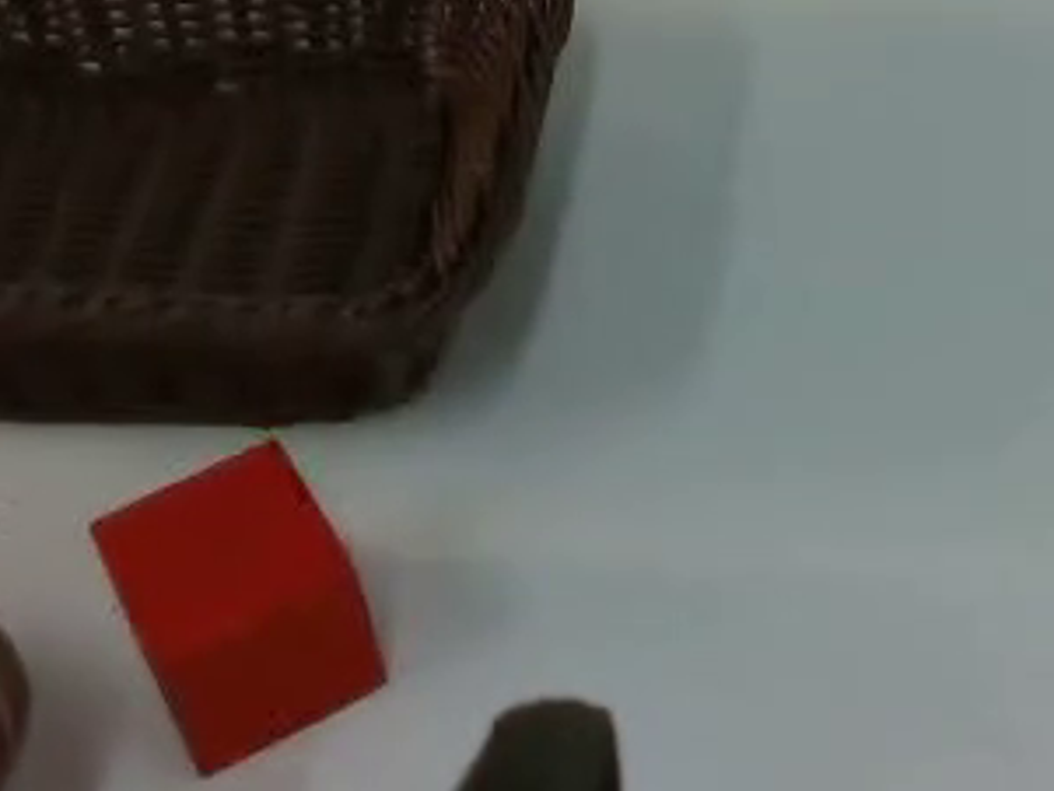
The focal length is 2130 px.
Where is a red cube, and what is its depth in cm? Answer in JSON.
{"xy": [236, 603], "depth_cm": 49.1}
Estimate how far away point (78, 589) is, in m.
0.558
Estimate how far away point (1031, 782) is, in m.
0.496
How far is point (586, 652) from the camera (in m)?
0.532
